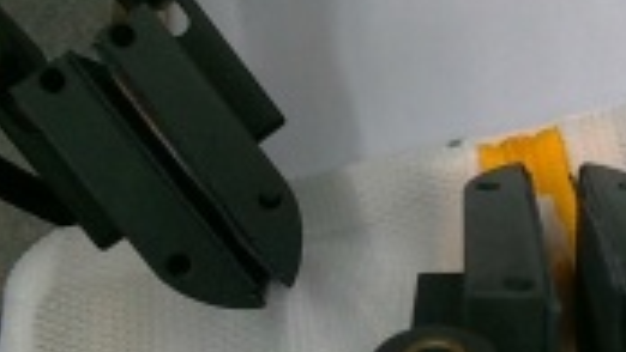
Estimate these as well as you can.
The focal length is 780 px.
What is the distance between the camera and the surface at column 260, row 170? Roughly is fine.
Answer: 4 inches
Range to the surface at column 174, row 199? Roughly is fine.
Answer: 4 inches
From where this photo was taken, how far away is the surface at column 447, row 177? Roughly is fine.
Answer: 5 inches
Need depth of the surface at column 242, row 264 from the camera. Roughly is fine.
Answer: 4 inches
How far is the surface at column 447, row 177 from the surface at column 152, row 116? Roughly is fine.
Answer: 2 inches
